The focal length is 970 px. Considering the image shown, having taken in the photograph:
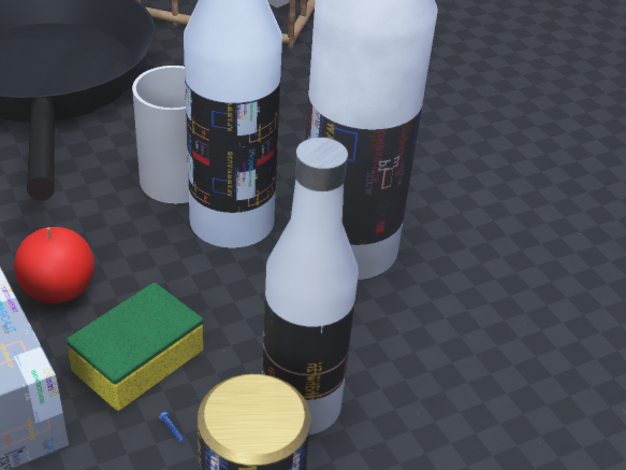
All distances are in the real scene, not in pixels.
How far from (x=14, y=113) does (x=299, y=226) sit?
47.1 cm

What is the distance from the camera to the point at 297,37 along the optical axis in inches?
43.55

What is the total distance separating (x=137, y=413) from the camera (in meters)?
0.703

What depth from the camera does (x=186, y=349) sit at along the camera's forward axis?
0.730m

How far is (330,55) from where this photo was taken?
27.30 inches

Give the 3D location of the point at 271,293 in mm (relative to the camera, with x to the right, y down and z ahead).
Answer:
(-27, 37, 623)

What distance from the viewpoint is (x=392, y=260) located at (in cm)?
83.5

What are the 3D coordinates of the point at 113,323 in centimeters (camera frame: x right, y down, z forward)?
(-14.9, 6.6, 71.9)

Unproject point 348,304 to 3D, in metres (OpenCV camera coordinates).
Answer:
(0.023, 0.045, 0.626)

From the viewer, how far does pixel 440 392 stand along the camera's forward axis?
73.6cm

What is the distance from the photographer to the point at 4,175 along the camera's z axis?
0.898m

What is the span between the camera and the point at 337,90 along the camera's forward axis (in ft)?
2.316

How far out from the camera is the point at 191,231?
0.855 metres
